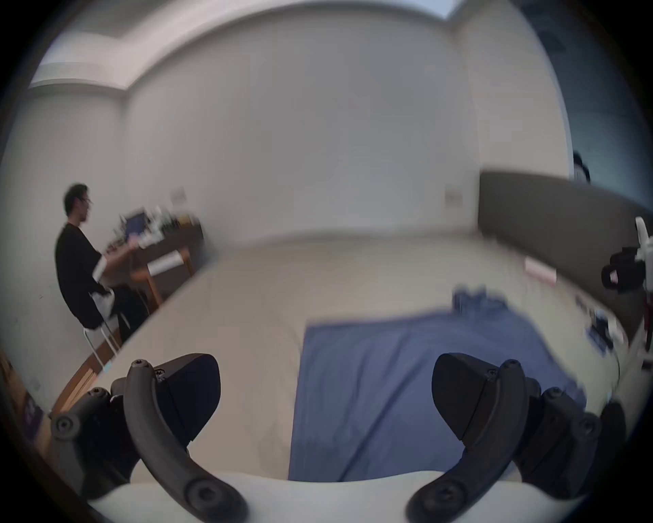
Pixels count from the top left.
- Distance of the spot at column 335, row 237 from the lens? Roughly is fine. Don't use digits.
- One hundred thirty-five centimetres.
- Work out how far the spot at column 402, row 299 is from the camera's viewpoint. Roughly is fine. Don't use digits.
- Sixty-two centimetres.
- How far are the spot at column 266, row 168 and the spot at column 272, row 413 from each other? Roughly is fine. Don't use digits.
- One hundred thirty-four centimetres.
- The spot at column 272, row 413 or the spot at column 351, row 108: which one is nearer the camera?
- The spot at column 272, row 413.
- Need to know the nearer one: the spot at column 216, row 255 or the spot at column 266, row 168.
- The spot at column 266, row 168.
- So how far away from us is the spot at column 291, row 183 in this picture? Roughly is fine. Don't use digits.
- One hundred twenty-four centimetres.
